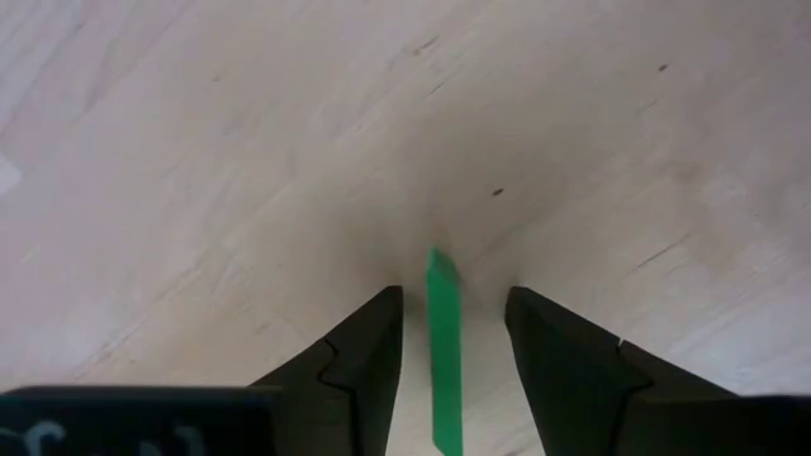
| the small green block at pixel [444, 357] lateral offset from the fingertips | 1mm left |
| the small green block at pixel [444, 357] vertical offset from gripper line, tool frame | 12mm down |
